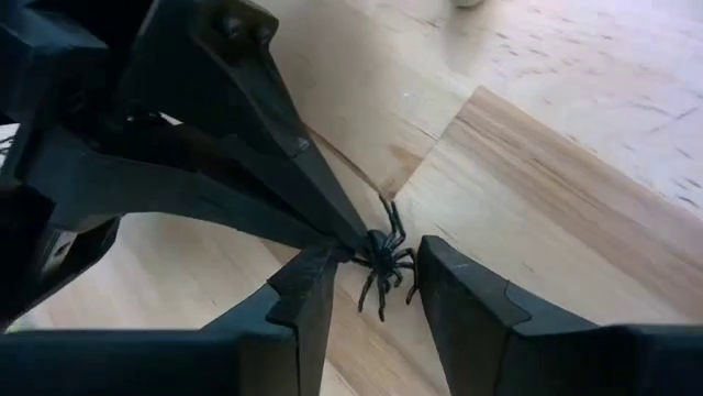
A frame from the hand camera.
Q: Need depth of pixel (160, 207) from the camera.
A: Around 9.6 cm.
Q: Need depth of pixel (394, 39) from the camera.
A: Around 11.1 cm.
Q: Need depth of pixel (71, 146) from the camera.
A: Around 8.3 cm.
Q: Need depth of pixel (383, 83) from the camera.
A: Around 11.2 cm.
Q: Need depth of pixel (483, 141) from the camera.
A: Around 9.9 cm.
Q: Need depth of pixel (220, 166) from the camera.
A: Around 10.1 cm.
